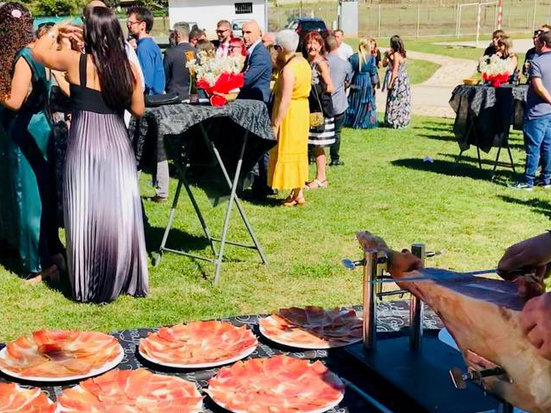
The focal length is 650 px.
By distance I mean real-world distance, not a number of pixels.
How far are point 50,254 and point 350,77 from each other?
7375 mm

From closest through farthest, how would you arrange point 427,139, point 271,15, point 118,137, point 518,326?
point 518,326
point 118,137
point 427,139
point 271,15

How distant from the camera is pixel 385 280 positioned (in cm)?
195

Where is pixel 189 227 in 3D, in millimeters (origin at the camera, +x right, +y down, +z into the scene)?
(-909, 223, 6918)

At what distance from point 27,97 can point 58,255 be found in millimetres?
1326

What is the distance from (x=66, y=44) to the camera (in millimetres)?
4621

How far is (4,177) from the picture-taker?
5.56m

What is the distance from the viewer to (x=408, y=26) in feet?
156

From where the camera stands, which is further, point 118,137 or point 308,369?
point 118,137

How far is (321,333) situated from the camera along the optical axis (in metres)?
2.30

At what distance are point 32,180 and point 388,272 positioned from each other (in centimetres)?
404

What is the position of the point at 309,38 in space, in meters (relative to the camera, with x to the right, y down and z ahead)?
(0.45, -2.23, 8.74)

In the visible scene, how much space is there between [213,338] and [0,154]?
155 inches

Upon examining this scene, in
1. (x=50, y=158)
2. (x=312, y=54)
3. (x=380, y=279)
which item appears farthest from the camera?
(x=312, y=54)

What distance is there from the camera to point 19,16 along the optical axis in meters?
4.91

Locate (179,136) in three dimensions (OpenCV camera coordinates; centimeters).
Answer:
(-79, -57, 538)

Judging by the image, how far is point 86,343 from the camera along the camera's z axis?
87.1 inches

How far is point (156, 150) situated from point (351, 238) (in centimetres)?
231

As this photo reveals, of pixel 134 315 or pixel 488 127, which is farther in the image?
pixel 488 127

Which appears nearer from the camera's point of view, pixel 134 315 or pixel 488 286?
pixel 488 286

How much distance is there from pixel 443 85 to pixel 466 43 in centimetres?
1695

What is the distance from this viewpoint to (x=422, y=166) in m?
10.1

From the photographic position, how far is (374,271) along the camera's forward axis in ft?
6.51
